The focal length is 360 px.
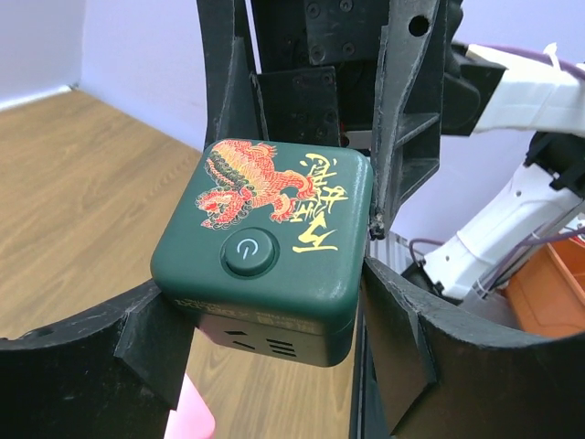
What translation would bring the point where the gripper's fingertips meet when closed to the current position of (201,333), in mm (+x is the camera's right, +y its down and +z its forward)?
(-113, 122, 304)

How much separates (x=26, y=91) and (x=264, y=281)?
816mm

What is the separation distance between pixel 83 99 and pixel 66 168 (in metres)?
0.260

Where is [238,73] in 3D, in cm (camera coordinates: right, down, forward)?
(-2.5, -6.7, 15.8)

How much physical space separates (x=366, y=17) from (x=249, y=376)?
0.405m

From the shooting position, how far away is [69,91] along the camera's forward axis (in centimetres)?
74.4

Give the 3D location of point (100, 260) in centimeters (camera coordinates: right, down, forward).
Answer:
(-25.8, 4.7, 47.0)

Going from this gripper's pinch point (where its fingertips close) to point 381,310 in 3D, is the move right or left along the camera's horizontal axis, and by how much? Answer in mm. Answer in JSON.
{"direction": "right", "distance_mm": 34}

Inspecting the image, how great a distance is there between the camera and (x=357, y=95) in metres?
0.181

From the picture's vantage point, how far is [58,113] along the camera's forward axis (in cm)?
66.9

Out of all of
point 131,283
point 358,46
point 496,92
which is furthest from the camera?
point 131,283

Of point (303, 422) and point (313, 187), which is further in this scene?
point (303, 422)

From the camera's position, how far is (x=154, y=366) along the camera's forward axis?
0.101 m

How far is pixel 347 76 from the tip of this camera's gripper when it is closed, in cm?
10.0

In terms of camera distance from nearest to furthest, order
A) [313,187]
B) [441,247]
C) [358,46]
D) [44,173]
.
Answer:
[313,187]
[358,46]
[441,247]
[44,173]

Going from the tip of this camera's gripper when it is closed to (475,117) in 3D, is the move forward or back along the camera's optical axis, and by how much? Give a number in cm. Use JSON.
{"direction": "forward", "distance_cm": 13.2}

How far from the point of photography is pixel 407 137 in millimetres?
143

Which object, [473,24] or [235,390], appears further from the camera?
[473,24]

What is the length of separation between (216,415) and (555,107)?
1.477ft

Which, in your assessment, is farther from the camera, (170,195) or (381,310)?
(170,195)

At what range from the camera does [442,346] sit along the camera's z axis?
2.69 inches

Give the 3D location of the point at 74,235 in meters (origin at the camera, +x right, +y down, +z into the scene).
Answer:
(-0.299, 0.015, 0.481)

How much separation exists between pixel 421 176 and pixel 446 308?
0.082 metres

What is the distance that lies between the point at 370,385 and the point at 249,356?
176 millimetres

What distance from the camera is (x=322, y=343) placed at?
0.101 metres

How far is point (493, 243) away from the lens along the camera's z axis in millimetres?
442

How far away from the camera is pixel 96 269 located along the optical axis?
45.7 centimetres
